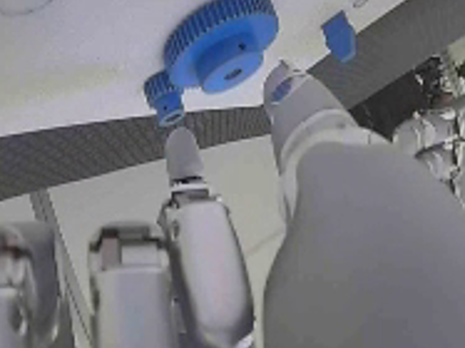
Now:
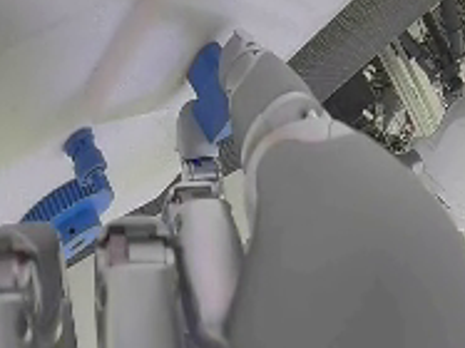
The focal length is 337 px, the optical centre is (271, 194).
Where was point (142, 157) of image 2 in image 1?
[298, 19]
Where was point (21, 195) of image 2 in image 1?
out of view
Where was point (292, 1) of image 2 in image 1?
out of view
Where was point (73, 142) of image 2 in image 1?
out of view
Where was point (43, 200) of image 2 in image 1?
out of view
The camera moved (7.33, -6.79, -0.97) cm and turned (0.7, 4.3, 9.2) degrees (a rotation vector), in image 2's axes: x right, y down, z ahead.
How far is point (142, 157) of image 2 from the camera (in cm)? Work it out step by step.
Match in image 1: (298, 19)
Lens distortion: too large to triangulate
Estimated depth ≈ 21.6 cm
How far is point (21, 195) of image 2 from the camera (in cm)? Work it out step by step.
Match in image 1: out of view, so can't triangulate
Estimated depth ≈ 13.1 cm
